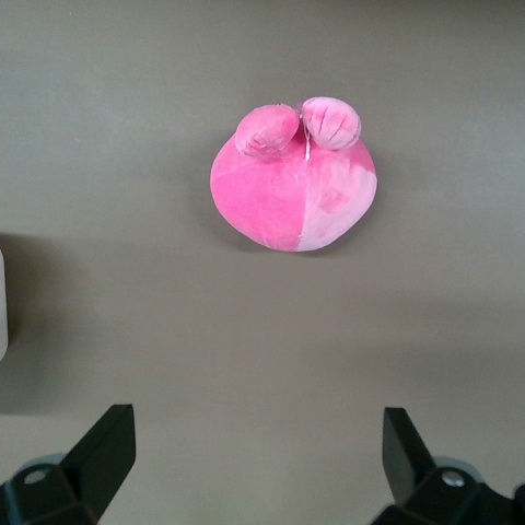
Q: How far apart are the fingertips and the pink toy, in inches? Just the number.
A: 11.0
